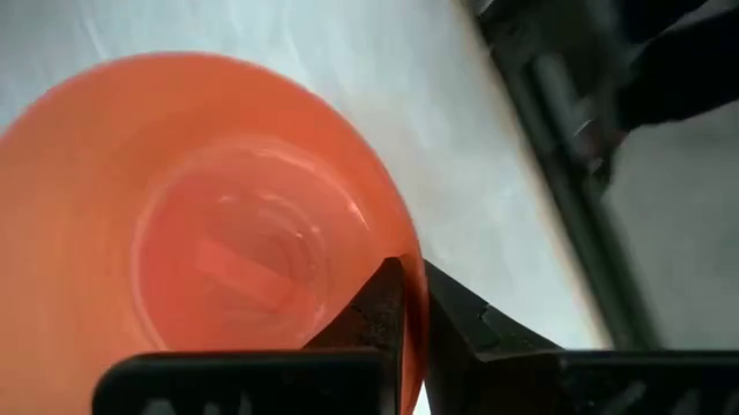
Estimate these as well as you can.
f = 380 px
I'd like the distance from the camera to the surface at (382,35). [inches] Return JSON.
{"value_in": 6.2}
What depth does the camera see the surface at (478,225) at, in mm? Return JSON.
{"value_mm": 158}
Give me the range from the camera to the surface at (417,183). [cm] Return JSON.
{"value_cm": 15.8}
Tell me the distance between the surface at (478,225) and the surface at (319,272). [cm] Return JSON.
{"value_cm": 6.9}
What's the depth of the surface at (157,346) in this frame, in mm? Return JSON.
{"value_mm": 138}
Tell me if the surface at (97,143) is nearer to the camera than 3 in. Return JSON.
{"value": false}
